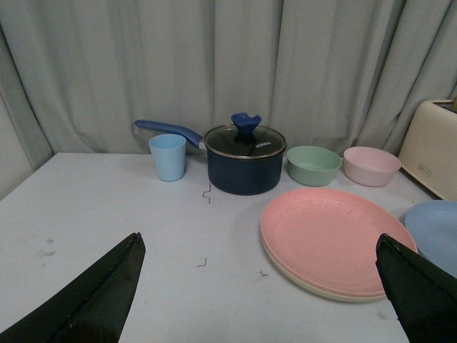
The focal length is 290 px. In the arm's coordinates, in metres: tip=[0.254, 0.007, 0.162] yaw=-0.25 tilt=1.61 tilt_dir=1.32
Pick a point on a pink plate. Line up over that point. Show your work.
Pink plate: pixel (321, 232)
Going straight down, the gripper lands: below the picture
Offset right in the picture ~ 0.154 m
Offset up in the picture ~ 0.291 m
Picture right, in the arm's axes = (cos(yaw), sin(yaw)) = (cos(-0.25), sin(-0.25)) = (0.969, -0.247)
Picture up, in the arm's axes = (-sin(yaw), cos(yaw)) = (0.247, 0.969)
Move = offset right * picture right + offset up * picture up = 0.154 * (0.969, -0.247) + 0.291 * (0.247, 0.969) = (0.221, 0.244) m
New position = tip + move = (0.254, 0.007) + (0.221, 0.244) = (0.475, 0.251) m
Distance to move = sqrt(0.221**2 + 0.244**2) = 0.329 m
Lined up before moving (within 0.02 m)? 0.329 >= 0.02, so no
